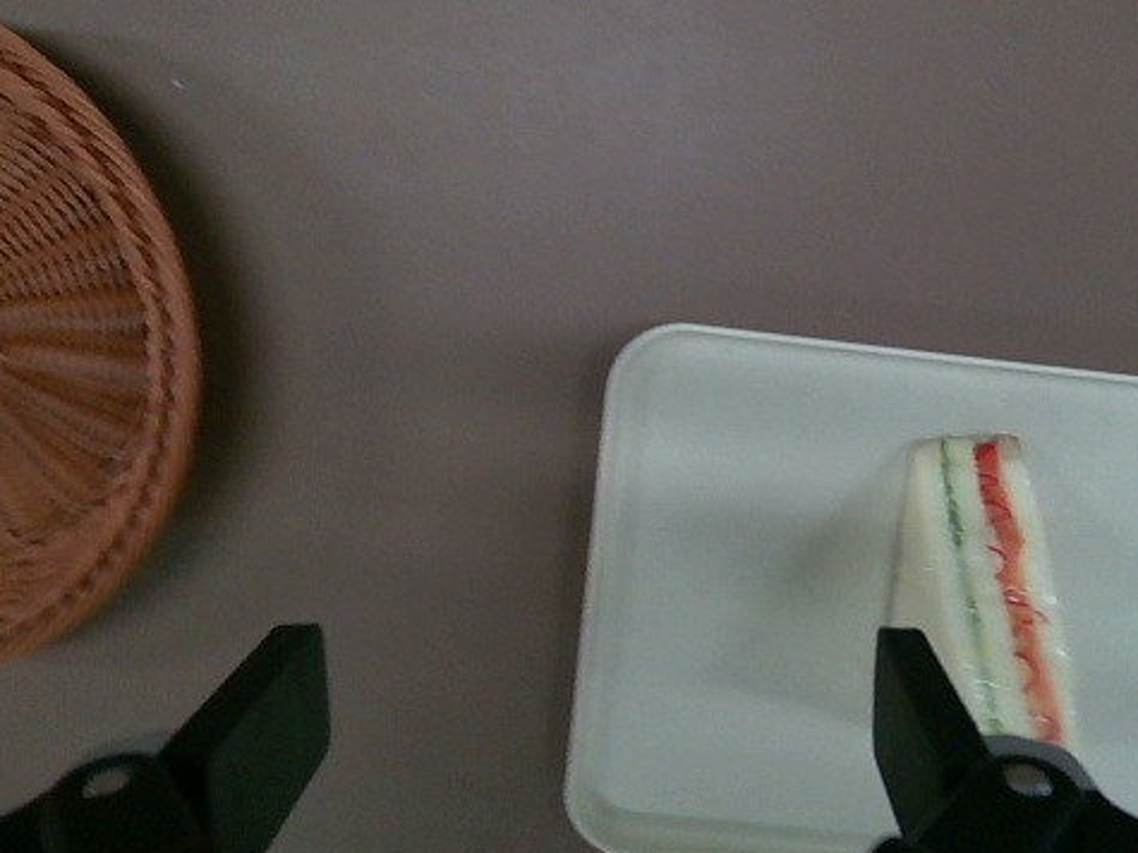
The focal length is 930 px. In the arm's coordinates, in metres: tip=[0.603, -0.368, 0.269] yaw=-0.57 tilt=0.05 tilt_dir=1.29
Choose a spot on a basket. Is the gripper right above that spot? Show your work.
Basket: pixel (51, 329)
Where the gripper would land: (655, 386)
Error right in the image ≈ -0.267 m
Error up in the image ≈ 0.032 m
Image right, in the arm's axes = (cos(yaw), sin(yaw)) = (cos(-0.57), sin(-0.57)) = (0.842, -0.540)
Image up, in the arm's axes = (-sin(yaw), cos(yaw)) = (0.540, 0.842)
Move = error right * image right + error up * image up = -0.267 * (0.842, -0.540) + 0.032 * (0.540, 0.842) = (-0.208, 0.171) m
Target = tip + move = (0.603, -0.368) + (-0.208, 0.171) = (0.395, -0.197) m
Length of the move = sqrt((-0.208)^2 + 0.171^2) = 0.269 m
Lined up (within 0.02 m)? 0.269 >= 0.02, so no
